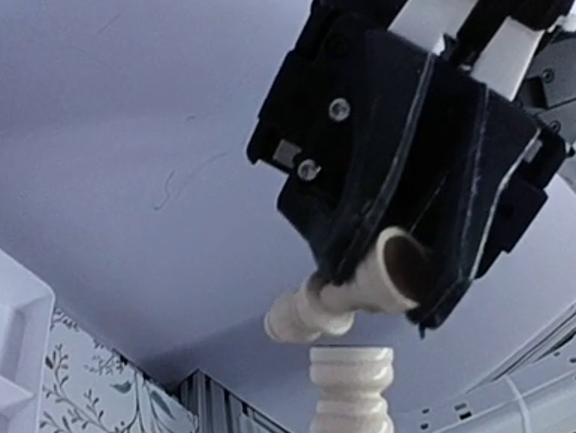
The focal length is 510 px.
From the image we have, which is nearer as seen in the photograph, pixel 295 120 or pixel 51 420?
pixel 295 120

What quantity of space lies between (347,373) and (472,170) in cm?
5.5

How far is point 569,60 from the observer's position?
0.216 metres

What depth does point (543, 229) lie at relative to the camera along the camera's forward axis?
54.1 centimetres

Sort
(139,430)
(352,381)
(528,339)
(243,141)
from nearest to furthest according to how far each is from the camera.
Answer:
(352,381)
(139,430)
(243,141)
(528,339)

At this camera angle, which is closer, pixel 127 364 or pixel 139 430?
pixel 139 430

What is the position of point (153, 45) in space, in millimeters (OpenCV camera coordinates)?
(-114, -140, 401)

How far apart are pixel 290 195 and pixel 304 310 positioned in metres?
0.060

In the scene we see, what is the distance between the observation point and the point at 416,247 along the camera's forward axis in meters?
0.101

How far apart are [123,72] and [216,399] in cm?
34.1

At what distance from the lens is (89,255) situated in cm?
46.3

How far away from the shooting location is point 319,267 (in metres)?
0.102

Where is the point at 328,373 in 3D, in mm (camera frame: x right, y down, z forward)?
(7, 30, 95)

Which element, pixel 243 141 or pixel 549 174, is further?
pixel 243 141

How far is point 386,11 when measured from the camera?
0.212 m

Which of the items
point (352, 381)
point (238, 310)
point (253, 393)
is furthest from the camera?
point (253, 393)

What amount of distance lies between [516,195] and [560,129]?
0.097m

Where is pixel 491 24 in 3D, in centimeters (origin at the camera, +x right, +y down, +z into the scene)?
(6.4, -6.2, 14.6)

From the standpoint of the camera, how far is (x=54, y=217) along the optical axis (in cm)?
44.2

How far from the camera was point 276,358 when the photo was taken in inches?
21.63

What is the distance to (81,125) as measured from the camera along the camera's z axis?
41.5cm

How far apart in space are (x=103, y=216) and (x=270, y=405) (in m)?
0.291

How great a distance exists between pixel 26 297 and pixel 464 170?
34.5cm
